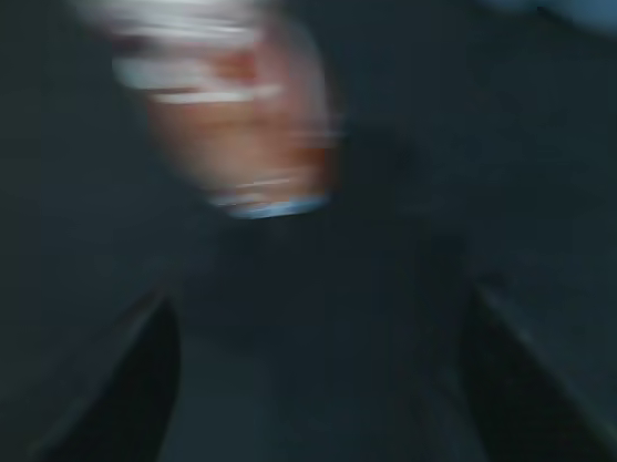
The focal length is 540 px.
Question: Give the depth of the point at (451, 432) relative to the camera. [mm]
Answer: 225

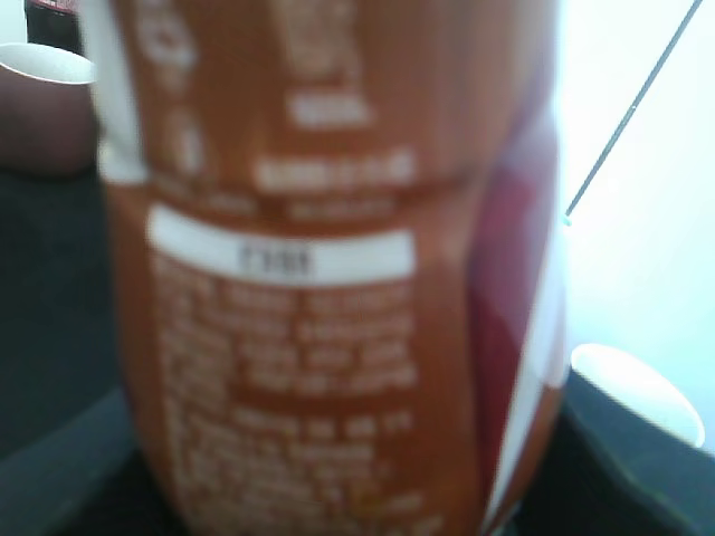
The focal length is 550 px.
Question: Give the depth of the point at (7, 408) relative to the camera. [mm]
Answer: 239

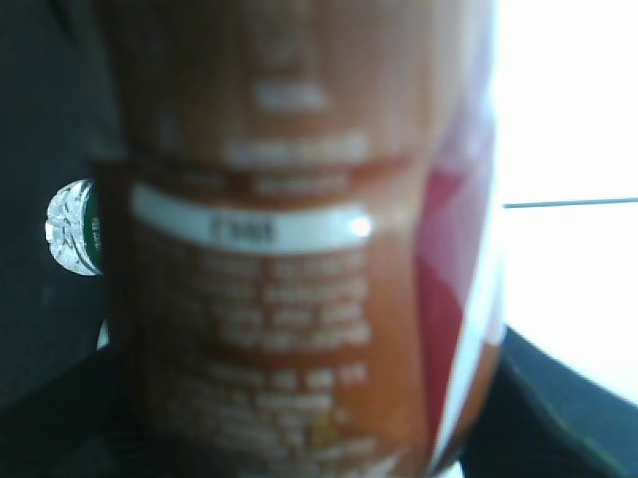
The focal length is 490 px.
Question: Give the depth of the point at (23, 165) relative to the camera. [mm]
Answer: 242

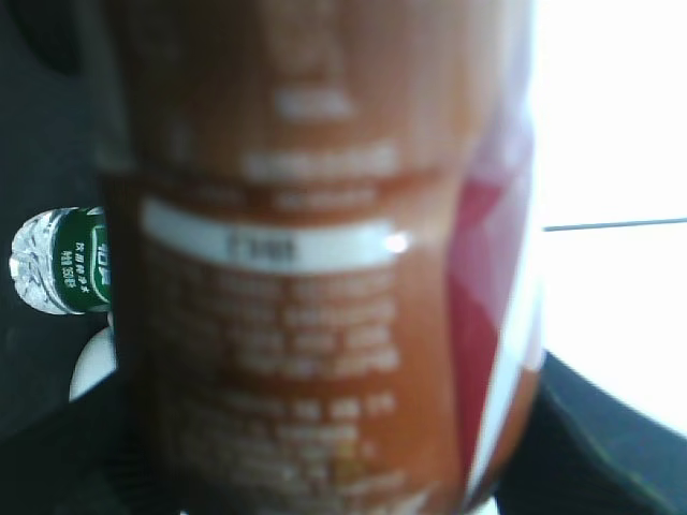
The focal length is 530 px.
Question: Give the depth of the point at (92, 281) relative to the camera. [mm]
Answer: 227

